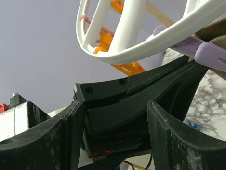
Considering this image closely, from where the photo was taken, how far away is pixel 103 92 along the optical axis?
0.164 meters

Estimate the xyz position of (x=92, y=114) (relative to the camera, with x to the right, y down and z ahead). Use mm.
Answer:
(-16, 23, 150)

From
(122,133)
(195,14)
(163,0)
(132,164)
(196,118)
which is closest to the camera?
(195,14)

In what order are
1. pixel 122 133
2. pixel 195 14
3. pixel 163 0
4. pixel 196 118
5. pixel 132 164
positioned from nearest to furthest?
pixel 195 14 → pixel 122 133 → pixel 132 164 → pixel 196 118 → pixel 163 0

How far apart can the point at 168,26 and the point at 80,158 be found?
0.536m

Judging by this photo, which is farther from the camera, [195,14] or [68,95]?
[68,95]

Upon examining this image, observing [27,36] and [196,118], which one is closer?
[196,118]

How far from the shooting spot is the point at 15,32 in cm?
70.9

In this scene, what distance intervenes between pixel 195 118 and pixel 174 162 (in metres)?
0.595

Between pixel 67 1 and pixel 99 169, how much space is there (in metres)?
0.760

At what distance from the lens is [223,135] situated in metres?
0.501

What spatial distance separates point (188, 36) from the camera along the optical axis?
0.136 metres

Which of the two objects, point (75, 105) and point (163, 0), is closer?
point (75, 105)

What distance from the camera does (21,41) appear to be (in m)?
0.716

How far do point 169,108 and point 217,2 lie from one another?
9.6 cm

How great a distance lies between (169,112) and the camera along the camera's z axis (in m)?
0.176

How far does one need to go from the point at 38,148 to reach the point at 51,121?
1.27 inches

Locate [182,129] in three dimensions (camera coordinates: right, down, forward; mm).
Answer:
(33, 21, 87)

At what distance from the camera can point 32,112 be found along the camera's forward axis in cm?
13.6

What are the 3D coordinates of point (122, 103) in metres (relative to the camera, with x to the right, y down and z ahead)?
(0.008, 0.015, 0.158)

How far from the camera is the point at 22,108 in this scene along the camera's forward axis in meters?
0.131

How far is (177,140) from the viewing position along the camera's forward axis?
74mm

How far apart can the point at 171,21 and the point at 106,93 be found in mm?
500
